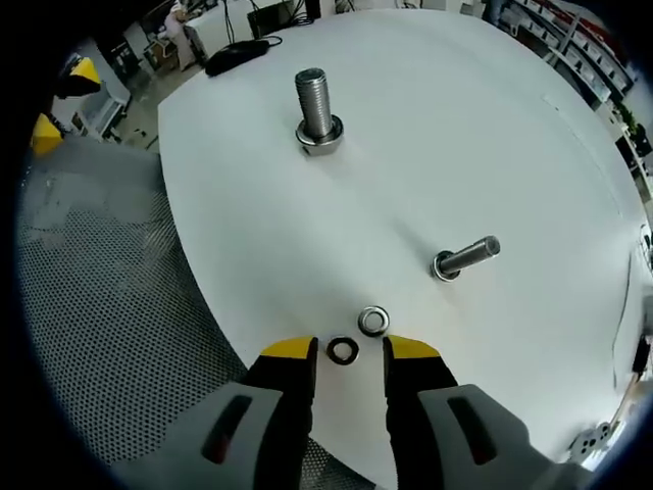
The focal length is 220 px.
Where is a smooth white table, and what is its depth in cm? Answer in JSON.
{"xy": [255, 236], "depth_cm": 14.4}
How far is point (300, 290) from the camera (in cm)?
13.3
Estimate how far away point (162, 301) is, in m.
0.132
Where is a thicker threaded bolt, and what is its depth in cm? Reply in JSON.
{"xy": [316, 107], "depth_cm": 11.7}
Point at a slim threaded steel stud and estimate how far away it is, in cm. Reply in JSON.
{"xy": [466, 256], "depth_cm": 9.2}
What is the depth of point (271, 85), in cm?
19.2
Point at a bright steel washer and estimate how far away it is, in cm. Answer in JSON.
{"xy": [373, 321], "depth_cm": 12.5}
